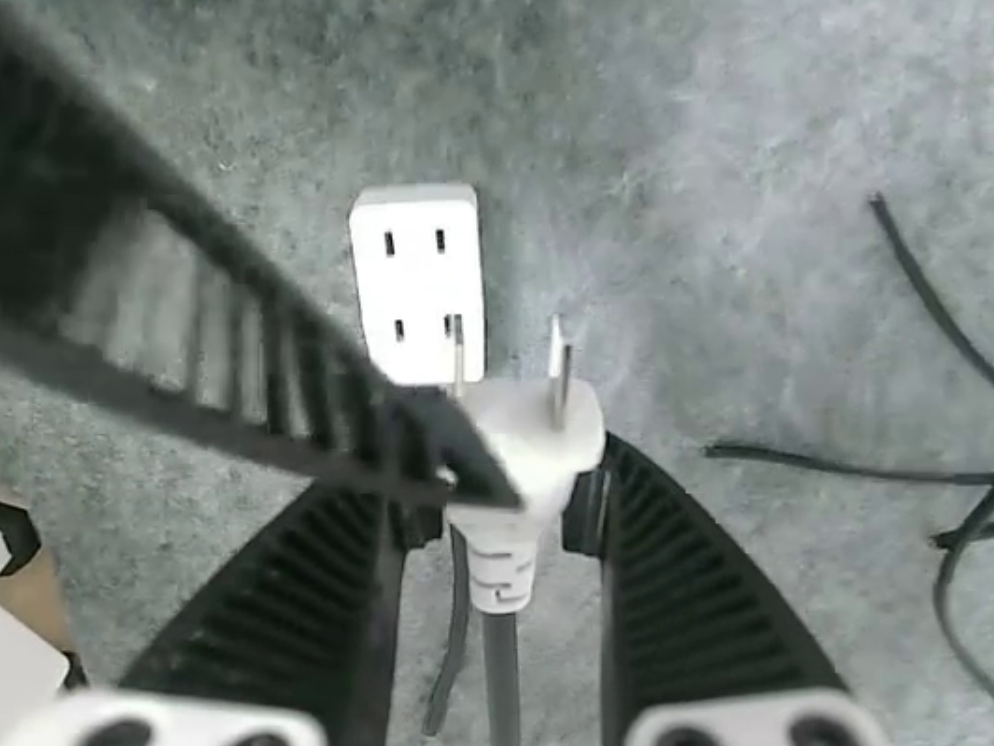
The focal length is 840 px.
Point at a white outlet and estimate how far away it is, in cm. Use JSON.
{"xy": [413, 234], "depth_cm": 19.6}
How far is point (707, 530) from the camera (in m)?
0.105
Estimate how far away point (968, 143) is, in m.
0.220
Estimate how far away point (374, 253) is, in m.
0.198
